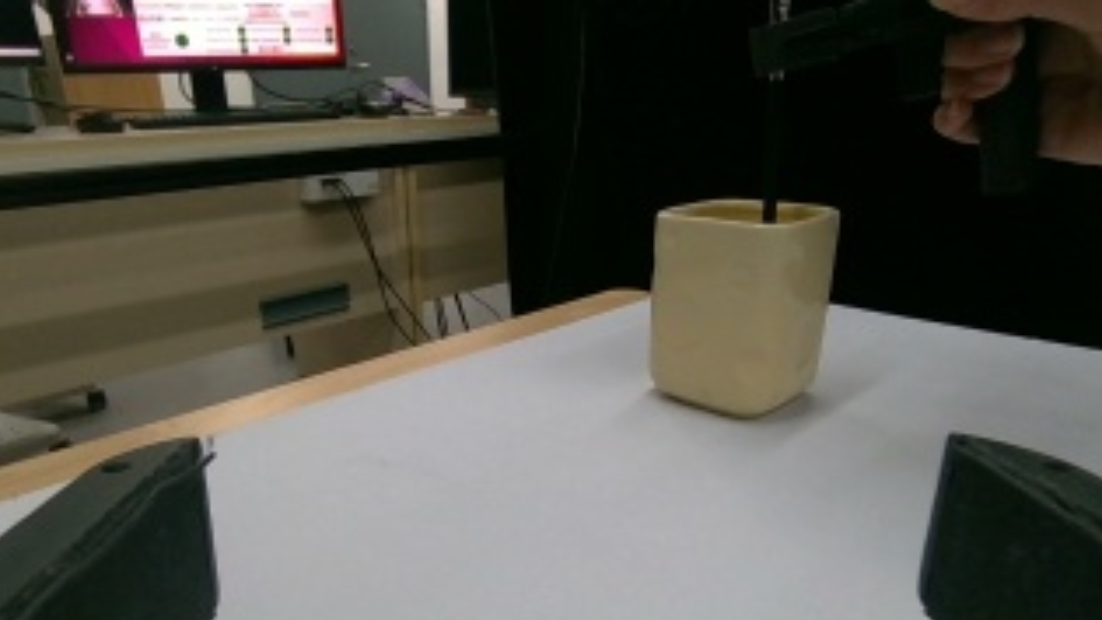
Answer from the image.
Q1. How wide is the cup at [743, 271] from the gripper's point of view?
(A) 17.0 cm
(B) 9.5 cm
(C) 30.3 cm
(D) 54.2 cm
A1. B

